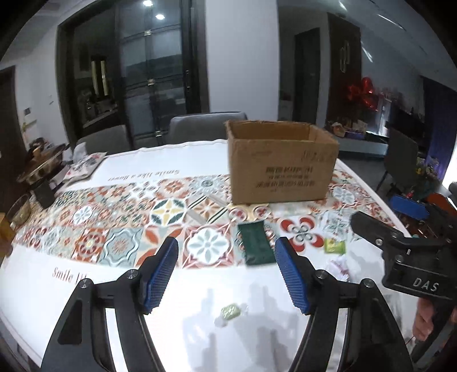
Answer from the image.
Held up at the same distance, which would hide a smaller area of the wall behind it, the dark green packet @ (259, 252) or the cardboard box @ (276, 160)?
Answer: the dark green packet
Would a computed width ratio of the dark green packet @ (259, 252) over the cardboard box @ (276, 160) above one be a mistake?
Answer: yes
